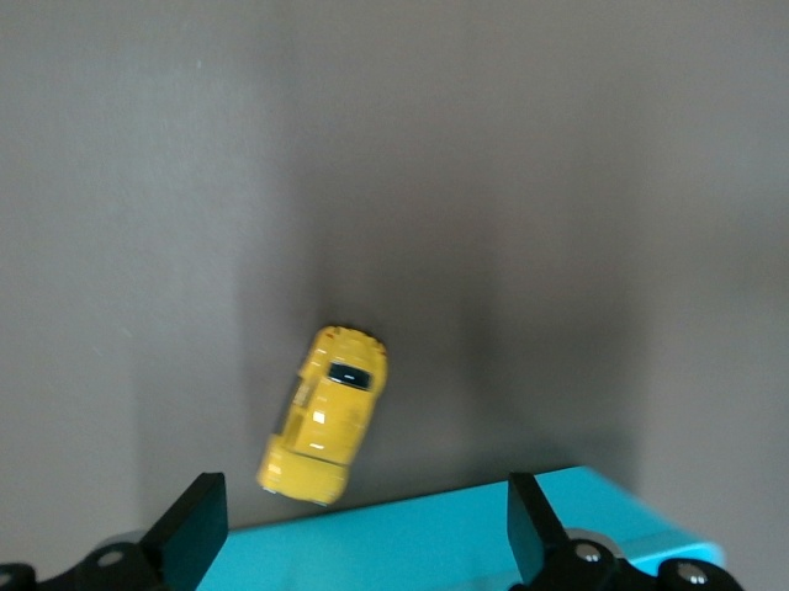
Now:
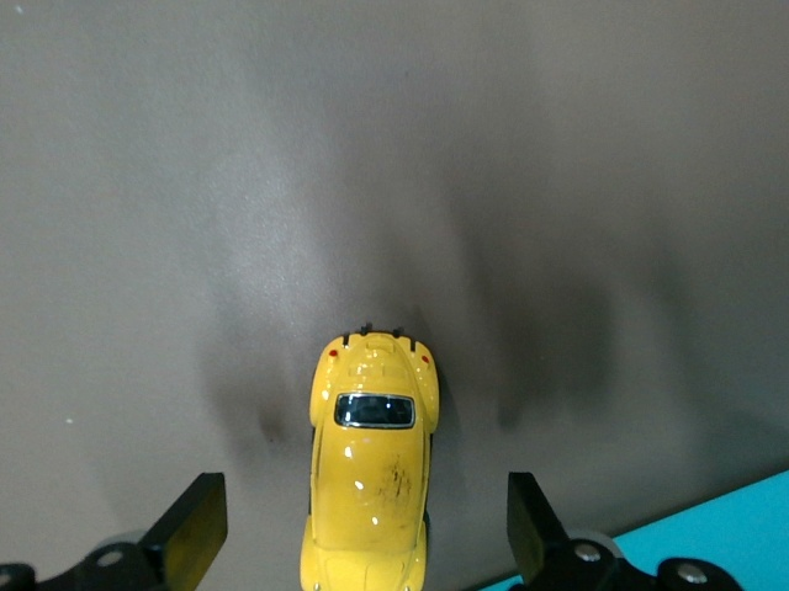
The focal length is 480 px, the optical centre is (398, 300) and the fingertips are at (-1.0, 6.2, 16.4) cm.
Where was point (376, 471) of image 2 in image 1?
[344, 411]
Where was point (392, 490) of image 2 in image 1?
[349, 424]
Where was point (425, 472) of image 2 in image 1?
[371, 416]
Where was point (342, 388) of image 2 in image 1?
[332, 357]
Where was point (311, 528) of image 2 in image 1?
[279, 440]
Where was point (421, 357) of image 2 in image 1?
[381, 352]
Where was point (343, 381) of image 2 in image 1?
[334, 353]
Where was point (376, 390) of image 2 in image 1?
[352, 364]
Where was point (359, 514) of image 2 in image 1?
[325, 434]
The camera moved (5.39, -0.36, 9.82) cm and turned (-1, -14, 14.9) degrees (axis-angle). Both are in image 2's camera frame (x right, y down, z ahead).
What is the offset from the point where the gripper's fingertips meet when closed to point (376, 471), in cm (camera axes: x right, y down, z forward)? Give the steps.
Match in image 1: (344, 411)
Lens distortion: small
Corrected for the turn = (344, 411) rotated by (1, 14, -14.9) degrees = (490, 398)
Shift in x = 490 - 376 = 114 px
Pixels from centre = 490 - 398 = 92 px
Depth = (focal length * move right - pixels from centre * move ahead) / shift = (480 * 5.39 - 92 * 9.82) / 114 = (2587.2 - 903.44) / 114 = 1683.76 / 114 = 14.8 cm
Right of the camera = (x - centre x) * depth / focal length = (376 - 398) * 14.8 / 480 = -0.7 cm
Down from the camera = (y - centre y) * depth / focal length = (471 - 300) * 14.8 / 480 = 5.3 cm
Offset = (right, down, depth) - fingertips = (-0.7, 5.3, 14.8) - (-1.0, 6.2, 16.4) = (0.3, -0.9, -1.6) cm
Between the fingers? maybe
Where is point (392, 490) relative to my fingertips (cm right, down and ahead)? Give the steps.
Match in image 1: (349, 424)
Lens distortion: small
Corrected for the turn = (349, 424) rotated by (1, 14, -14.9) degrees = (499, 410)
Shift in x = 499 - 392 = 107 px
Pixels from centre = 499 - 398 = 101 px
Depth = (focal length * move right - pixels from centre * move ahead) / shift = (480 * 5.39 - 101 * 9.82) / 107 = (2587.2 - 991.82) / 107 = 1595.38 / 107 = 14.9 cm
Right of the camera = (x - centre x) * depth / focal length = (392 - 398) * 14.9 / 480 = -0.2 cm
Down from the camera = (y - centre y) * depth / focal length = (490 - 300) * 14.9 / 480 = 5.9 cm
Offset = (right, down, depth) - fingertips = (-0.2, 5.9, 14.9) - (-1.0, 6.2, 16.4) = (0.8, -0.3, -1.5) cm
Between the fingers? yes
